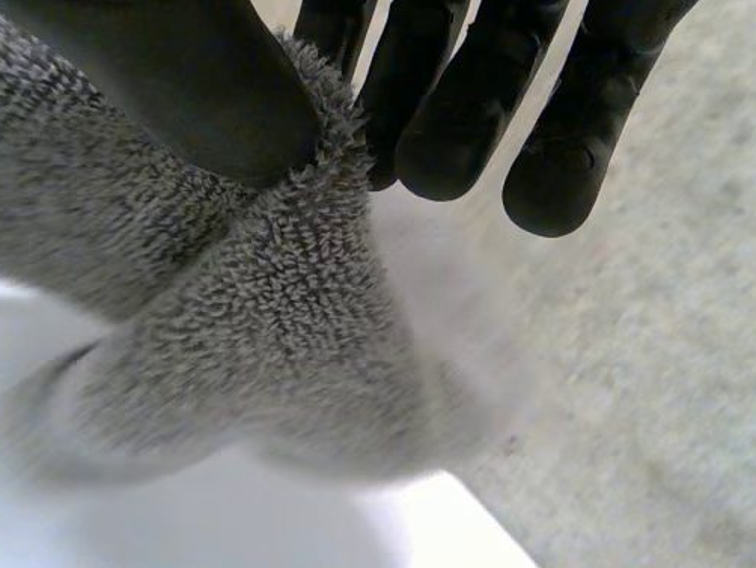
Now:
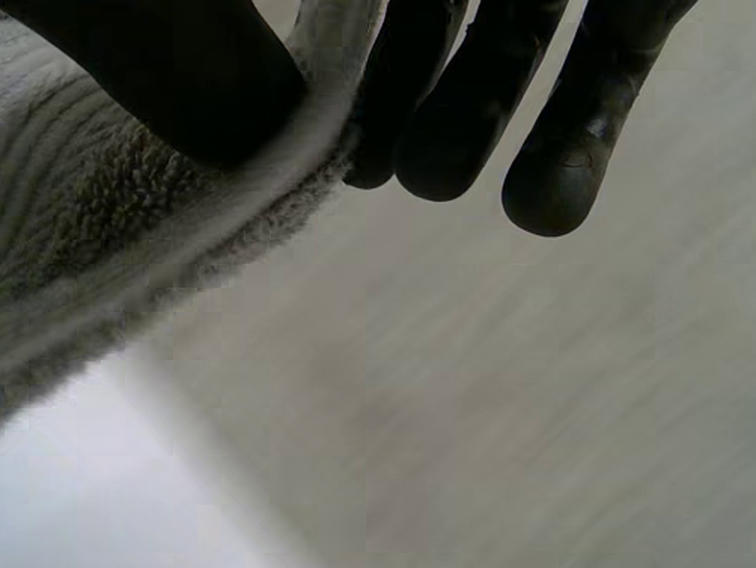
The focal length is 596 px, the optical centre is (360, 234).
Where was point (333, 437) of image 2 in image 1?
[678, 554]
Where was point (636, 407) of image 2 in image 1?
out of view
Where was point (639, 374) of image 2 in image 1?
out of view
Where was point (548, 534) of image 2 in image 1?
out of view
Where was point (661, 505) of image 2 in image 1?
out of view
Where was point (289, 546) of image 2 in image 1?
out of view
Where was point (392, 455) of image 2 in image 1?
out of view
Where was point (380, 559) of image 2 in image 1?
out of view
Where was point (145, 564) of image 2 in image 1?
out of view
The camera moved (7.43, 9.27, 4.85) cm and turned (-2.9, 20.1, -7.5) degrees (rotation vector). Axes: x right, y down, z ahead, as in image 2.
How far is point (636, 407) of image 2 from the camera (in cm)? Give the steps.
In image 1: out of view, so can't triangulate
Estimated depth ≈ 52.1 cm
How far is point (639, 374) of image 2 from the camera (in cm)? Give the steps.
In image 1: out of view, so can't triangulate
Estimated depth ≈ 52.1 cm
